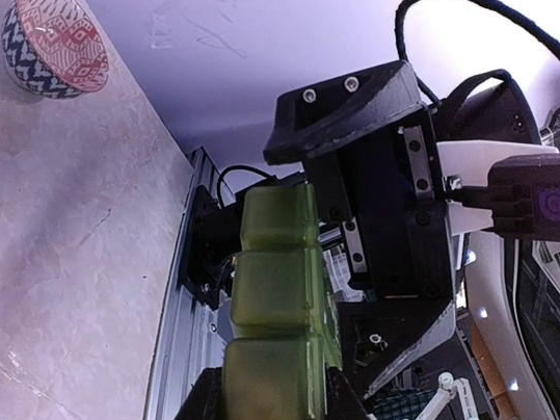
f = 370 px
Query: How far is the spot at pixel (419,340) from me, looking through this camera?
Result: About 14.9 cm.
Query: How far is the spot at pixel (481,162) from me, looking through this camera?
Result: About 16.5 cm.
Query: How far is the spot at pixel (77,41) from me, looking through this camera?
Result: About 28.7 cm.
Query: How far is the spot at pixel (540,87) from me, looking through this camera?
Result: About 61.2 cm.
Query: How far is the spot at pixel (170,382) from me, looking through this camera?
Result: About 29.2 cm.
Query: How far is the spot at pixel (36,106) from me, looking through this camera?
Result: About 25.9 cm.
